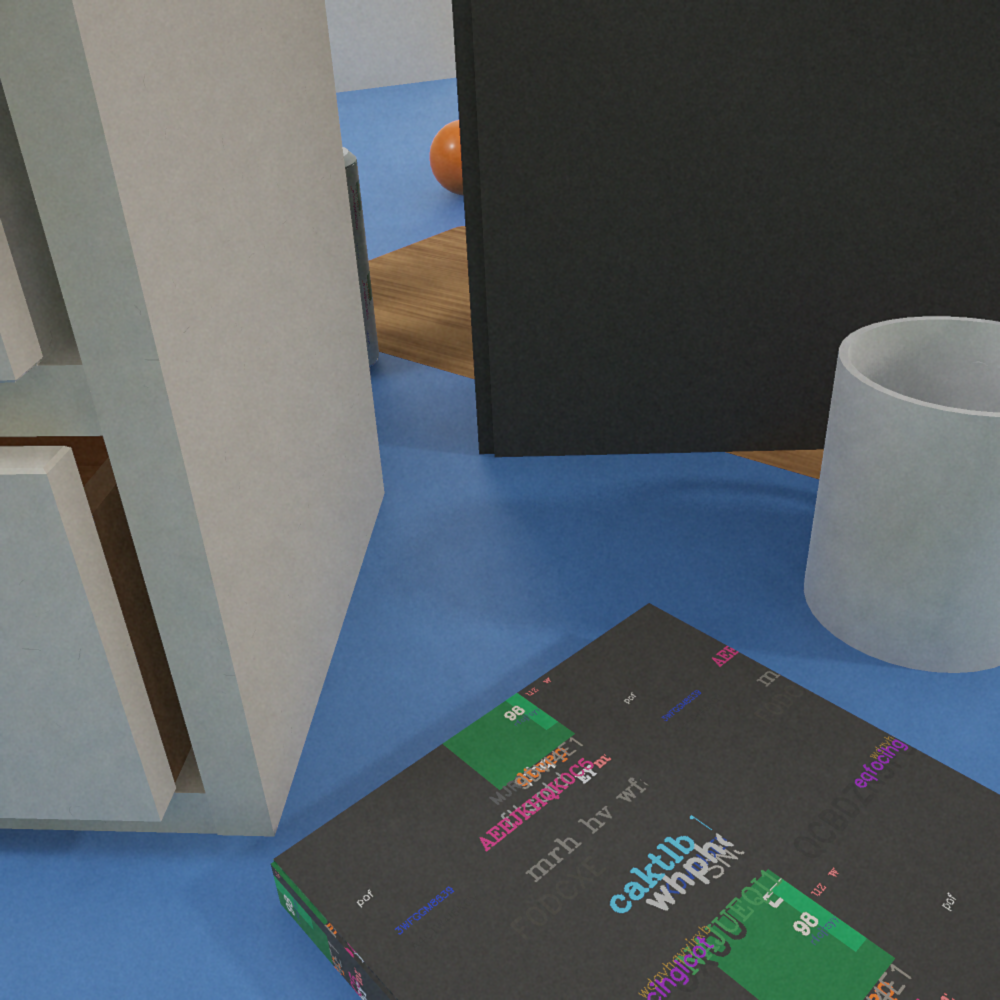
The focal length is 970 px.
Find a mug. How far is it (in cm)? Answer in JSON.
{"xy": [912, 496], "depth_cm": 30.5}
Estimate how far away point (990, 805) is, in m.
0.261
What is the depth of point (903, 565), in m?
0.317
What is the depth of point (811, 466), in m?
0.455
